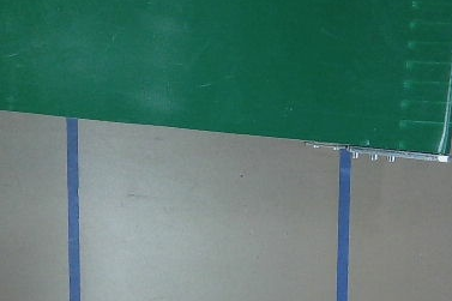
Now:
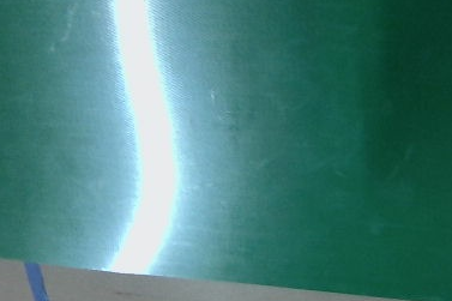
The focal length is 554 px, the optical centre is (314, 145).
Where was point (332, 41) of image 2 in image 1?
[288, 3]
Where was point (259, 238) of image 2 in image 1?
[244, 106]
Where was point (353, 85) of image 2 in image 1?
[297, 25]
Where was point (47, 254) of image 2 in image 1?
[119, 118]
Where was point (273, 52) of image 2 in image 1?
[260, 7]
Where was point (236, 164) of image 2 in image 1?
[236, 65]
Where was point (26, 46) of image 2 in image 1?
out of view
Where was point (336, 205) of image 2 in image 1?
[286, 88]
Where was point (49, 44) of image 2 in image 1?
out of view
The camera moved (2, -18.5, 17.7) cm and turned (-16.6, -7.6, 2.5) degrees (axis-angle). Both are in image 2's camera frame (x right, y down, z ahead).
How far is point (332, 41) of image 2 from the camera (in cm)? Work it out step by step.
Match in image 1: (288, 3)
Lens distortion: small
Without the rotation = (288, 3) rotated by (16.6, 7.6, -2.5) degrees = (353, -188)
Disparity in y = -188 - 41 = -229 px
Pixels from centre = -188 - 145 = -333 px
Depth = (focal length · move down - pixels from centre · move ahead) / disparity = (554 · (-18.5) - (-333) · 17.7) / (-229) = (-10249 - (-5894.1)) / (-229) = -4354.9 / (-229) = 19.0 cm
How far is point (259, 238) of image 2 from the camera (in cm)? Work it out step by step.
Match in image 1: (244, 106)
Lens distortion: small
Without the rotation = (244, 106) rotated by (16.6, 7.6, -2.5) degrees = (311, -61)
Disparity in y = -61 - 238 = -299 px
Pixels from centre = -61 - 145 = -206 px
Depth = (focal length · move down - pixels from centre · move ahead) / disparity = (554 · (-18.5) - (-206) · 17.7) / (-299) = (-10249 - (-3646.2)) / (-299) = -6602.8 / (-299) = 22.1 cm
